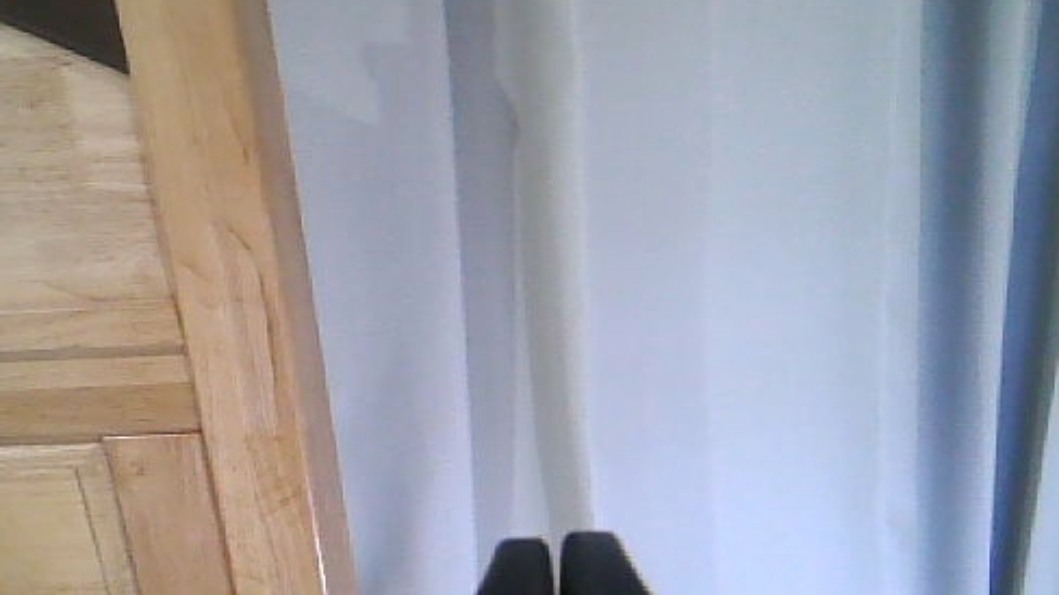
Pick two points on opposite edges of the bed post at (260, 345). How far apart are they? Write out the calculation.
True size ~ 7.5 cm
Endpoints: (190, 358), (316, 335)
Size in the image = sqrt((316 - 190)**2 + (358 - 335)**2) = 128 px
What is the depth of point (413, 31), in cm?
67.1
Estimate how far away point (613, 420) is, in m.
0.84
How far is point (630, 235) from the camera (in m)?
0.78
